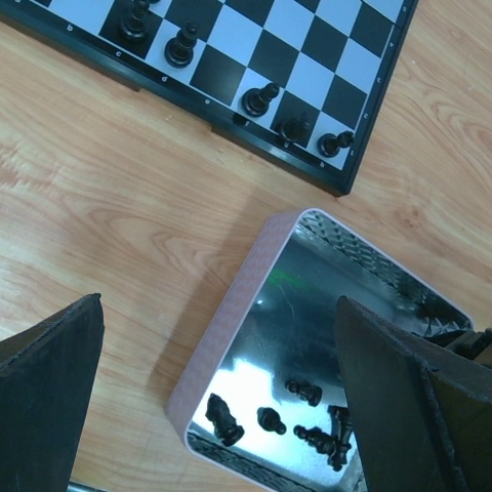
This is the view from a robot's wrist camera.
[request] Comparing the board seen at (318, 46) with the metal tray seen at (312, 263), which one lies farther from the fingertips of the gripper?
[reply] board
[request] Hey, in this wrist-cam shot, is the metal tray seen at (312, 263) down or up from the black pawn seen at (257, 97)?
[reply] down
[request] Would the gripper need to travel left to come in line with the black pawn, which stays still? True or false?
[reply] false
